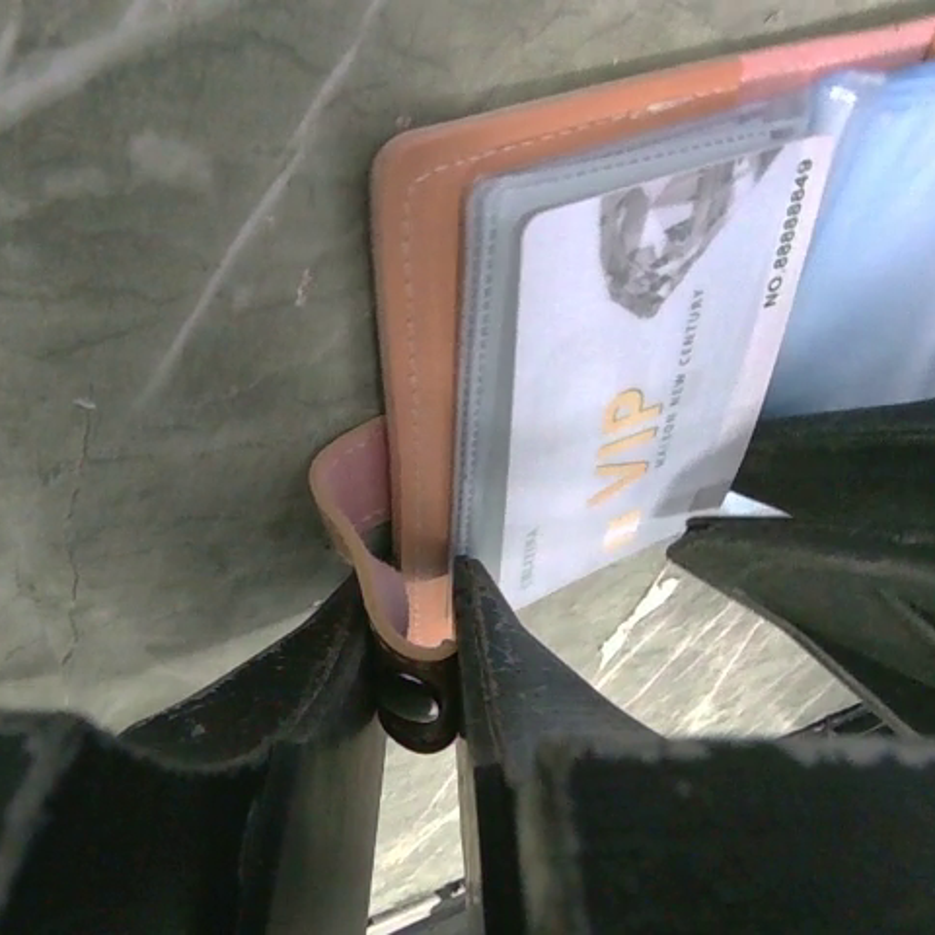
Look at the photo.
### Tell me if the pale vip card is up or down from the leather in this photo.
up

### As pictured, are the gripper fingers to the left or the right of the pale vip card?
left

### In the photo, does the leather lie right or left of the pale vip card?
left

